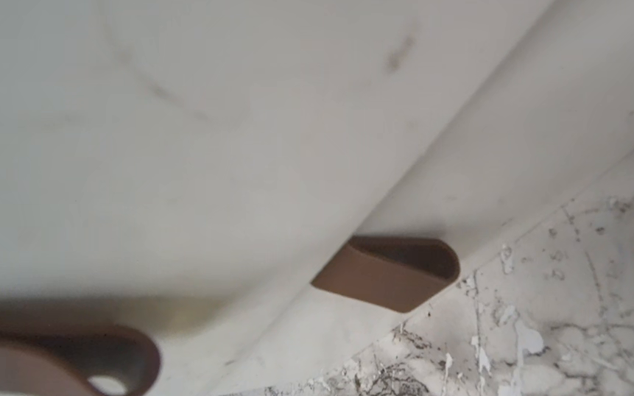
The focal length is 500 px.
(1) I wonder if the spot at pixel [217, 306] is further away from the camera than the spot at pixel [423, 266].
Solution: no
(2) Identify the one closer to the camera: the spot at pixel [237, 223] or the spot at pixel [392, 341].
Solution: the spot at pixel [237, 223]
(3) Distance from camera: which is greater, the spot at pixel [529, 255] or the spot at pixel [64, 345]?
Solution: the spot at pixel [529, 255]
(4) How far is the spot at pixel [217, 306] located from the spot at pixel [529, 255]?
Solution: 9.2 centimetres
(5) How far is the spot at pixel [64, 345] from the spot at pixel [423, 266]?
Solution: 7.8 centimetres
